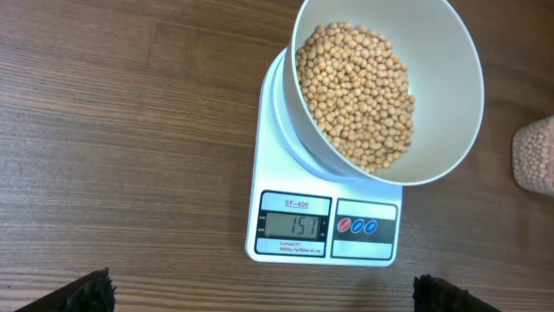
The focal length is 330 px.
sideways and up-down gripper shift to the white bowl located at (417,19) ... 0.123 m to the right; 0.071 m up
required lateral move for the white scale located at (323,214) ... Right
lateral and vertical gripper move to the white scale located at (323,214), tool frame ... 0.046 m to the right; 0.089 m down
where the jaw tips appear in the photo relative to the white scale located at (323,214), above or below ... Below
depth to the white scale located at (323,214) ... 0.296 m
